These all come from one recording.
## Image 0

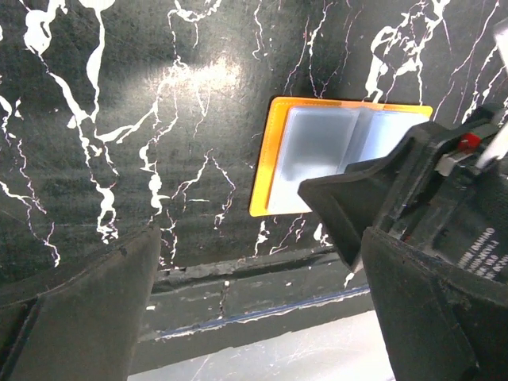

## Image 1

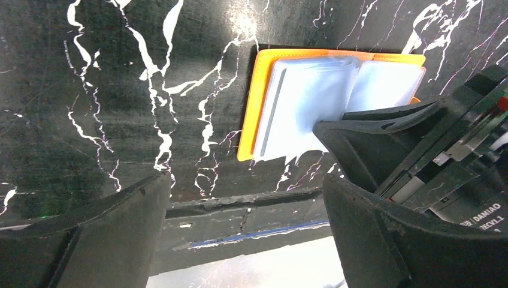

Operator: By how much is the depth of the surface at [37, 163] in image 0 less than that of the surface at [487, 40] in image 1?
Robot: 35 mm
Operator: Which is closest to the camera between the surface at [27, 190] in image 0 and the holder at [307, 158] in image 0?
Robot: the surface at [27, 190] in image 0
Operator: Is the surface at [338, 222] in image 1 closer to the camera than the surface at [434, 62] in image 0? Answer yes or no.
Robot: yes
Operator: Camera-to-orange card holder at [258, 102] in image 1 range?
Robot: ~202 mm
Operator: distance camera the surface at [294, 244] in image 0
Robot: ~345 mm
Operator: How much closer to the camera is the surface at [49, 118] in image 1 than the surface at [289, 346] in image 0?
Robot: 303 mm
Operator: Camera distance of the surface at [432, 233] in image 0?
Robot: ~175 mm
